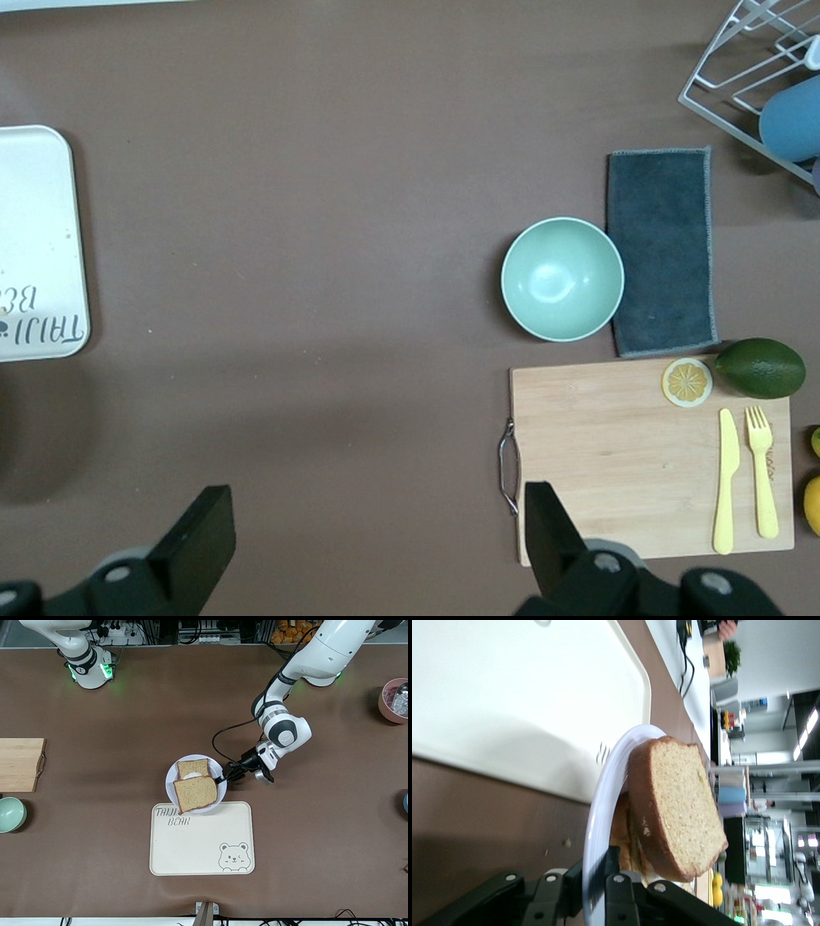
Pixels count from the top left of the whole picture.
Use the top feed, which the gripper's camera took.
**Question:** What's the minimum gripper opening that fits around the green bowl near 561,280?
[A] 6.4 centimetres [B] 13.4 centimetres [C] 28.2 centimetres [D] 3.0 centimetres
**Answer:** [B]

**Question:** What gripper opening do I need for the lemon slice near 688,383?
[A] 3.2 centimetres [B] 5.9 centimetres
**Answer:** [B]

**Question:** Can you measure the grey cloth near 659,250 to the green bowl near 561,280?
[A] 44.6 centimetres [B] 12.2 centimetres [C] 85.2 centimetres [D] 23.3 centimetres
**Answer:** [B]

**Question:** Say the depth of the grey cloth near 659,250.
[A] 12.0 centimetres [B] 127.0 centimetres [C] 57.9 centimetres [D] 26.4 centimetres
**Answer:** [C]

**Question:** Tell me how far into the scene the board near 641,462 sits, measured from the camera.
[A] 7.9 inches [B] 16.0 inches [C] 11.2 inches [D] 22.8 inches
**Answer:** [D]

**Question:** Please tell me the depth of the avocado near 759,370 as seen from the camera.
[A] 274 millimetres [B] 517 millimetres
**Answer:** [B]

